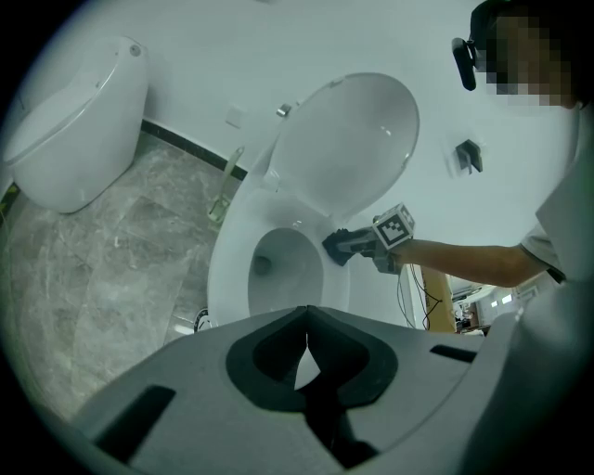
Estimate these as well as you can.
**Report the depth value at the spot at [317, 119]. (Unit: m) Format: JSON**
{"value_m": 0.266}

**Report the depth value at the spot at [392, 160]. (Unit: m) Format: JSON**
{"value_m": 0.330}

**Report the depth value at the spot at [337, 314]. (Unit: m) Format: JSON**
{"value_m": 0.092}

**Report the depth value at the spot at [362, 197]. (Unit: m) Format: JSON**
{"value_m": 0.426}

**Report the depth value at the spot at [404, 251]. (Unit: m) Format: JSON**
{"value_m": 0.285}

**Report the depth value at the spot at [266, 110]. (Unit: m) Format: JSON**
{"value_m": 0.485}

